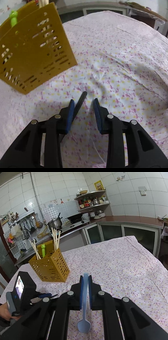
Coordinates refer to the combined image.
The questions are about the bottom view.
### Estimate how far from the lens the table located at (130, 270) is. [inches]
10.3 in

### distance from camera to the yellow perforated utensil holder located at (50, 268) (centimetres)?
29.3 cm

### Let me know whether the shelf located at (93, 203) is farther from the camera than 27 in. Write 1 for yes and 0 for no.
1

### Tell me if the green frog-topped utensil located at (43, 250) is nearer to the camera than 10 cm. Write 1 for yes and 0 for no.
0

